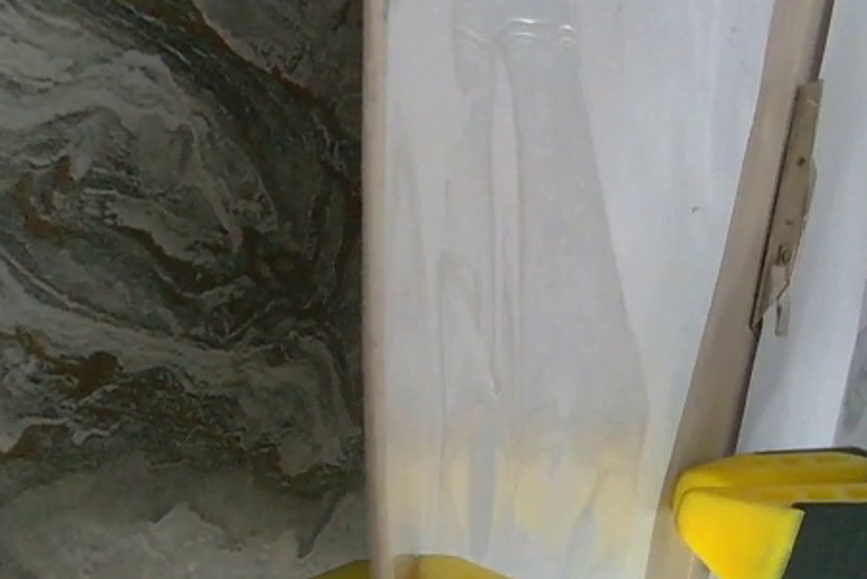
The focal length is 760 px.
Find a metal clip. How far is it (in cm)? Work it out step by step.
Position in the image: (787, 208)
Edge pixels: (769, 318), (816, 80)
Apparent size = √((816 − 769)² + (318 − 80)²) = 243 px
Actual size ≈ 10.3 cm
Depth = focal length × actual size / apparent size = 760 × 10.3 / 243 = 32.2 cm
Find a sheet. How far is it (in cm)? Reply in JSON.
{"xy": [577, 199], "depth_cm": 17.9}
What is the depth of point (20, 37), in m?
0.081
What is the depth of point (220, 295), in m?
0.107
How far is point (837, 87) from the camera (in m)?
0.347
